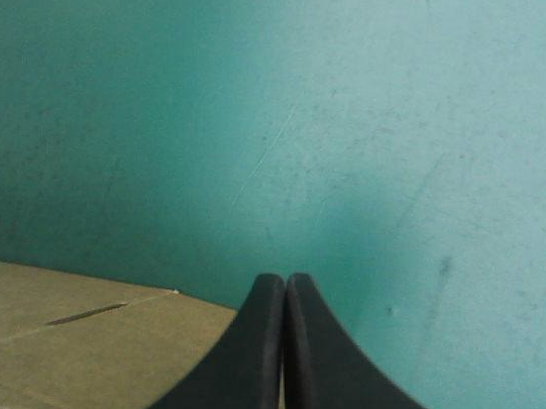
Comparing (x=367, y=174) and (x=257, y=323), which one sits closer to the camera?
(x=257, y=323)

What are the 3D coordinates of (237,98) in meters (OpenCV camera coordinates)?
(-0.020, -0.061, 0.282)

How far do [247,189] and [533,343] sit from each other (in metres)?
0.168

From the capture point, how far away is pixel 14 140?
30.5cm

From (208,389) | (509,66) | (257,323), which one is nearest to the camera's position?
(208,389)

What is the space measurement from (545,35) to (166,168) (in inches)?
8.52

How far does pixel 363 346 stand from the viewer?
273mm

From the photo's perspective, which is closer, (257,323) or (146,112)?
(257,323)

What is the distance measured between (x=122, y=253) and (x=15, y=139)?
9.7 centimetres

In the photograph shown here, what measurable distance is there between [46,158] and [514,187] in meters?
0.264

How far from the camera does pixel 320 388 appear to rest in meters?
0.074

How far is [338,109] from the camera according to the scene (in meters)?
0.273

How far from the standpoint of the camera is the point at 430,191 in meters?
0.266

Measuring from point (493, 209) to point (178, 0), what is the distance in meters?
0.211

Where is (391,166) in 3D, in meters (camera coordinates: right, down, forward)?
(0.064, -0.021, 0.269)

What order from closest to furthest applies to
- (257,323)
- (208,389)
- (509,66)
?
(208,389)
(257,323)
(509,66)

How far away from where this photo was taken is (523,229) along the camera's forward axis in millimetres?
258

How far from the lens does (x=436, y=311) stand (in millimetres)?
266

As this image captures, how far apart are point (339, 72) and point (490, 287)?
139 millimetres

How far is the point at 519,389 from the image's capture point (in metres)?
0.260

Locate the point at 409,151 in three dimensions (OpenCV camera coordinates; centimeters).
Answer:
(7.3, -2.8, 26.7)

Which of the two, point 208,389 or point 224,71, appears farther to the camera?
point 224,71

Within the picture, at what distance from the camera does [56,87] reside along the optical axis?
0.985ft
